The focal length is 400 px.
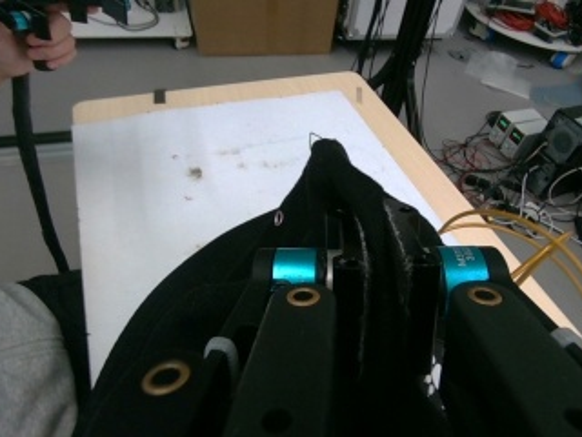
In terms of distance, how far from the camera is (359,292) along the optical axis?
81mm

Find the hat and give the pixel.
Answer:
(324, 210)

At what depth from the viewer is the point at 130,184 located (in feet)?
2.01

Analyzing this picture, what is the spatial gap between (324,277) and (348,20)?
7.499 feet

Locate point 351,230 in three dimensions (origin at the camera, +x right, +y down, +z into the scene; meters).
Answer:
(0.015, 0.003, 0.097)

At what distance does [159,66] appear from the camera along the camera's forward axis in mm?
1984

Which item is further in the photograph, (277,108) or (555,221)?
(555,221)

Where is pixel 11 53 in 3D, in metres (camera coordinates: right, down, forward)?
(-0.323, -0.192, 0.489)

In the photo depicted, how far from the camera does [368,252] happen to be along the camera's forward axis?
0.09 metres

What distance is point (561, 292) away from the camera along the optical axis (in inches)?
50.85

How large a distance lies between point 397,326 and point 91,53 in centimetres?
232.0

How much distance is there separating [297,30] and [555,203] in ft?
4.98

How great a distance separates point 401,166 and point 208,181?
330 mm

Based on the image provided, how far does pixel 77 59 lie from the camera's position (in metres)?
1.97

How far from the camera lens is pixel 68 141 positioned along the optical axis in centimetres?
157.1

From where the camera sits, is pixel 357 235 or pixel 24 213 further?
pixel 24 213

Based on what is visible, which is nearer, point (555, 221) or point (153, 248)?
point (153, 248)

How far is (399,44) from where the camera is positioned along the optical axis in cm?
152.8
